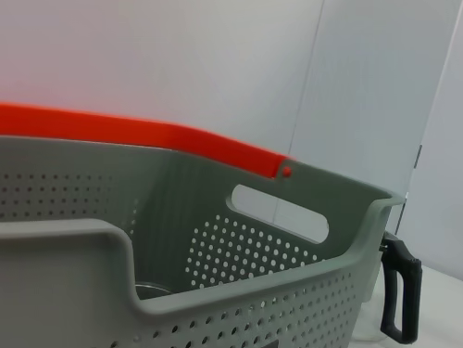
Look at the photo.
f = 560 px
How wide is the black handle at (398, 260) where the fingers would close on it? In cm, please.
around 3.9 centimetres
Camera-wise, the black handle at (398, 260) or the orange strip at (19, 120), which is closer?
the orange strip
